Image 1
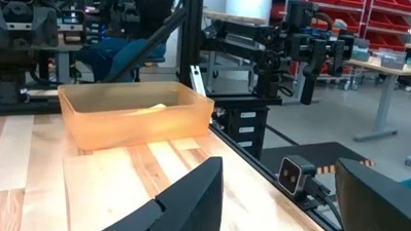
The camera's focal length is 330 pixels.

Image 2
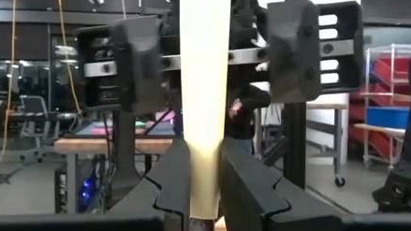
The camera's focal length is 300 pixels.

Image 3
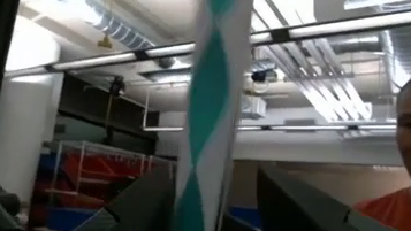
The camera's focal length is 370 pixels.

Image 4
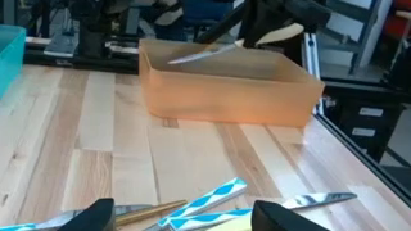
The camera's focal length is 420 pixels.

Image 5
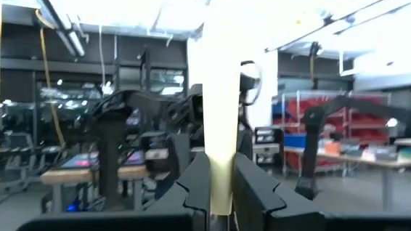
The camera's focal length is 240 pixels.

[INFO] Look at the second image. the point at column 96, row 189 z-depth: 259.0 cm
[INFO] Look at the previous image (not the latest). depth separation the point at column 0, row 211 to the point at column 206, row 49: 40.3 cm
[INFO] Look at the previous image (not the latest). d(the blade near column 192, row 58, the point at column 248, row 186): 32.4 cm
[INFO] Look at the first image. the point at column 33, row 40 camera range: 51.8 cm
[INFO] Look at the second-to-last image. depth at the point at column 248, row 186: 44.0 cm
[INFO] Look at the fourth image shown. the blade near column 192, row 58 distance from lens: 70.7 cm
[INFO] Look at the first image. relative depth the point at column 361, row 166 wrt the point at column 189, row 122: -55.6 cm
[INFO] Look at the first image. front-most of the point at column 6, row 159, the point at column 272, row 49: The point at column 6, row 159
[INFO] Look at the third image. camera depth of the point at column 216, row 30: 7.5 cm
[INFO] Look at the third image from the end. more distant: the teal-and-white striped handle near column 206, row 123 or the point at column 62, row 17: The point at column 62, row 17
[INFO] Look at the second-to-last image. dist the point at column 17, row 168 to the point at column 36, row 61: 34.3 cm
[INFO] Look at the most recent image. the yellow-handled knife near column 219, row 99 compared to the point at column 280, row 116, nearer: The yellow-handled knife near column 219, row 99
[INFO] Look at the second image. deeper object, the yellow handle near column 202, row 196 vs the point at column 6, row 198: The point at column 6, row 198
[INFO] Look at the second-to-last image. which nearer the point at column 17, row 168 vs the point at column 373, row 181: The point at column 17, row 168
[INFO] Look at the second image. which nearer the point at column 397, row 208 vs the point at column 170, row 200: The point at column 170, row 200
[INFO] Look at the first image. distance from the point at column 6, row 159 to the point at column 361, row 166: 54.6 cm
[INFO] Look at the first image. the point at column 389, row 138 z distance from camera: 331.6 cm
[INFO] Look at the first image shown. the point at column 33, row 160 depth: 52.4 cm
